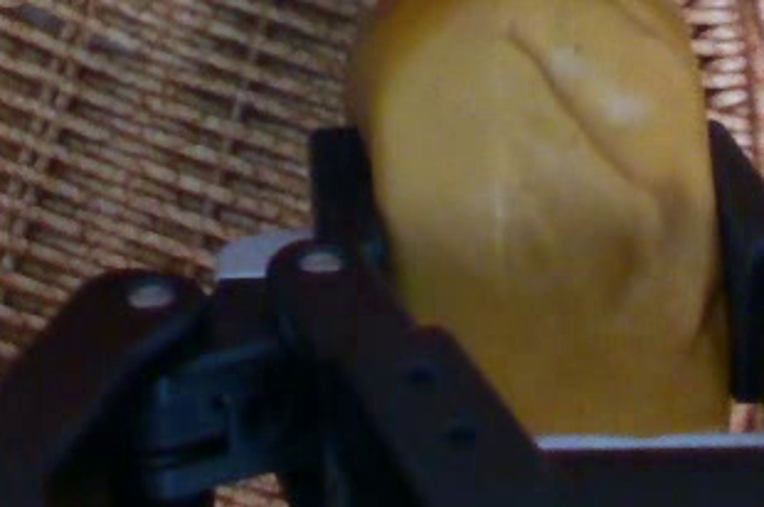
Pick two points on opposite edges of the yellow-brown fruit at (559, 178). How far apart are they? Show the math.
Real span: about 3.8 cm
Endpoints: (375, 198), (711, 163)
Span in the image = sqrt((711 - 375)^2 + (198 - 163)^2) = 338 px
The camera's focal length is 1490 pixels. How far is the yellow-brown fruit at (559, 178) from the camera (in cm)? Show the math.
Distance = focal length * real span / span in the image = 1490 * 3.8 / 338 = 16.8 cm
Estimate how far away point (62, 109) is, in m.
0.24
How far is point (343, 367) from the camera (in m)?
0.12
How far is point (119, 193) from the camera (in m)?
0.24
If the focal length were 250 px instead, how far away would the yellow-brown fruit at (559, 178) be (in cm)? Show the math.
Distance = focal length * real span / span in the image = 250 * 3.8 / 338 = 2.8 cm
